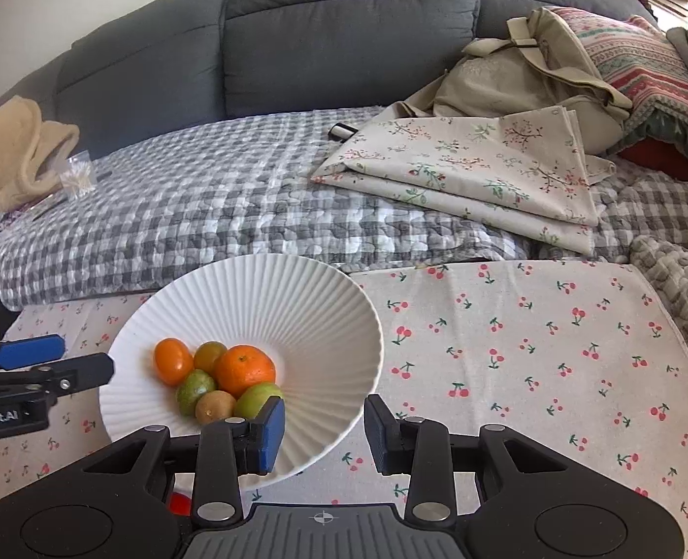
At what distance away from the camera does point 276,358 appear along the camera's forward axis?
11.08 inches

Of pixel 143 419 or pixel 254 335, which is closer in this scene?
pixel 143 419

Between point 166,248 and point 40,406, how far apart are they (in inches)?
11.18

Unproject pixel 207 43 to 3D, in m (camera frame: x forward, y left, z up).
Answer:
(0.727, 0.324, 0.595)

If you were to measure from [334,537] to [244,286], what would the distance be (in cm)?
28.7

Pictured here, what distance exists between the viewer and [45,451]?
8.88 inches

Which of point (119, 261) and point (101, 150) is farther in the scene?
point (101, 150)

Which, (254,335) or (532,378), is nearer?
(532,378)

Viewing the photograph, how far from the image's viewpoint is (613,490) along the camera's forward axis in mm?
49

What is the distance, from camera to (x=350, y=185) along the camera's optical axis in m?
0.38

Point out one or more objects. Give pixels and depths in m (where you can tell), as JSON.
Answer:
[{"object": "orange tomato", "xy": [172, 362], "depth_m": 0.243}, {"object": "mandarin", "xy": [245, 369], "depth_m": 0.236}, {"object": "beige bag", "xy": [536, 69], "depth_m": 0.456}, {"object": "green fruit", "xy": [257, 398]}, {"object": "cherry-print cloth", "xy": [521, 345], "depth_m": 0.264}, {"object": "folded floral cloth", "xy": [472, 172], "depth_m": 0.364}]

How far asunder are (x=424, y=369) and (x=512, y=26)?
0.64m

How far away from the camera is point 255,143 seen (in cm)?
59.4

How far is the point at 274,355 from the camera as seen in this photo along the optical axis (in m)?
0.28

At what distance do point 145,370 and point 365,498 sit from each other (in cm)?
19.3

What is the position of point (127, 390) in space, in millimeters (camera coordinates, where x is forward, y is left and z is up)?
(233, 163, -81)

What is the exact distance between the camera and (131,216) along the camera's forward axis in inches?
16.17

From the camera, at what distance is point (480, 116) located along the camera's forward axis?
508 millimetres
